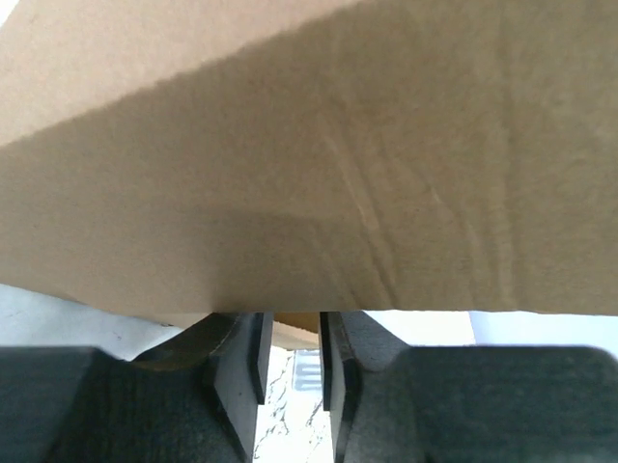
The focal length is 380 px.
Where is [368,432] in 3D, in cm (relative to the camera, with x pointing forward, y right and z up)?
(5.7, 0.9, -3.0)

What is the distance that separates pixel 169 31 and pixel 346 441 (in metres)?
0.078

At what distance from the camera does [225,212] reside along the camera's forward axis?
6.9cm

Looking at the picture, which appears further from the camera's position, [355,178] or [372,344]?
[372,344]

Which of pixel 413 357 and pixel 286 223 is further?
pixel 286 223

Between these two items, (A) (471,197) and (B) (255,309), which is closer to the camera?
(A) (471,197)

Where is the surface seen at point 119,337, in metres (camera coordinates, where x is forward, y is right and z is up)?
(0.184, -0.095, -0.050)

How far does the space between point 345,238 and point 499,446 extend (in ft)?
0.143

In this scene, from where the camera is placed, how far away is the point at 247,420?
0.339 ft

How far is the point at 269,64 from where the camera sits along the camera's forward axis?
0.143 ft

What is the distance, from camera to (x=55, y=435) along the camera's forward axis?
3.1 centimetres

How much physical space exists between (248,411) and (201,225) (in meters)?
0.060

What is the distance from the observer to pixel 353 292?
8.5 centimetres

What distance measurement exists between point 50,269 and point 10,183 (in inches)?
1.92

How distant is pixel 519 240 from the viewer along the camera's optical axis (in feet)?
0.199

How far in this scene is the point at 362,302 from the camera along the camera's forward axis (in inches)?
3.43

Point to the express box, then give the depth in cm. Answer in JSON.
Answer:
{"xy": [309, 145], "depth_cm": 5.2}

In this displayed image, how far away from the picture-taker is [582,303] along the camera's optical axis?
72 millimetres
